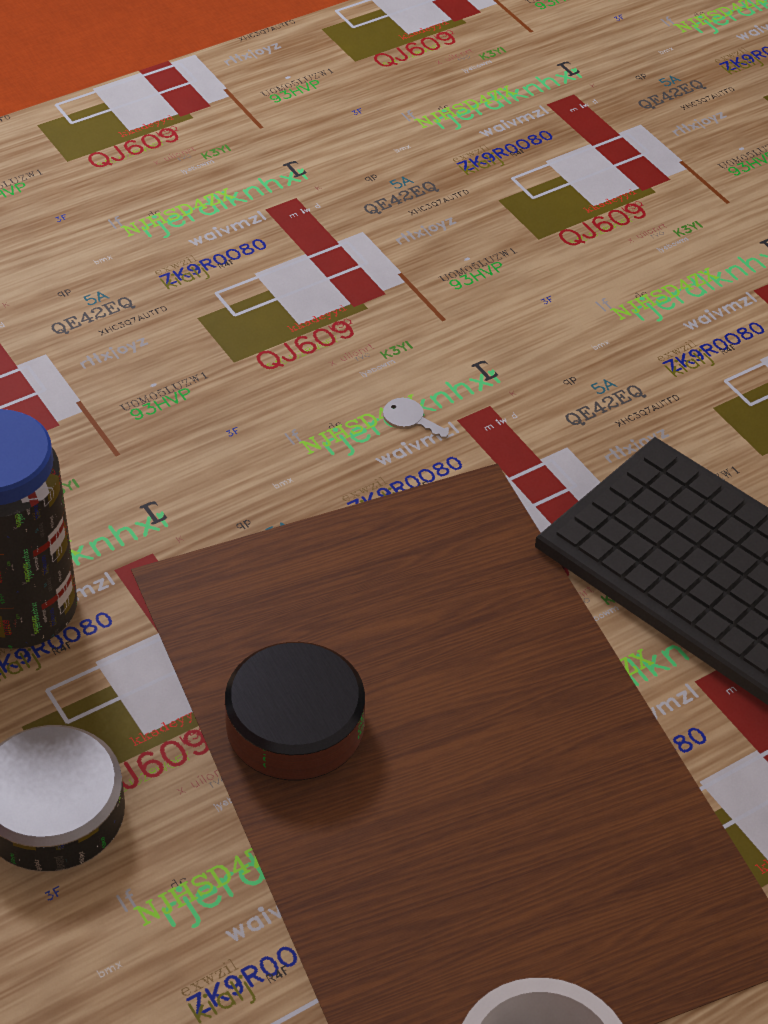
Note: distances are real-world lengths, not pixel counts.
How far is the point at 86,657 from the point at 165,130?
546mm

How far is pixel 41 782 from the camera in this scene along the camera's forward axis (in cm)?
115.6

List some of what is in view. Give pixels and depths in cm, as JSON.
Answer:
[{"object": "can", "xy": [57, 798], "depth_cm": 114.9}]

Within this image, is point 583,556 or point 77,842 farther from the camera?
point 583,556

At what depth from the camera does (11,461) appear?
117.0 cm

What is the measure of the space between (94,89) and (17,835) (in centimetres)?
75.6

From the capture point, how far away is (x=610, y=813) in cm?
119.2

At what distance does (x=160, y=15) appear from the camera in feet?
10.519

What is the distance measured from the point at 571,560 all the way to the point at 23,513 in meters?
0.364

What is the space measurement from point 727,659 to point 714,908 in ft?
0.571

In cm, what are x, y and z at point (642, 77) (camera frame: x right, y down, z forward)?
(22.0, -37.0, 169.6)

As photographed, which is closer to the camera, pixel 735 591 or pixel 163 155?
pixel 735 591

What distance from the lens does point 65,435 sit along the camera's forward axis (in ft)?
4.571

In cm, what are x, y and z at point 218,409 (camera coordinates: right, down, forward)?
(-11.7, -7.3, 141.5)

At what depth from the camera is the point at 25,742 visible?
117.5cm

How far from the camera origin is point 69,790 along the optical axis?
1153 millimetres

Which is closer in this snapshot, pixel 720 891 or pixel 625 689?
pixel 720 891

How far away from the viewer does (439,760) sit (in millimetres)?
1215
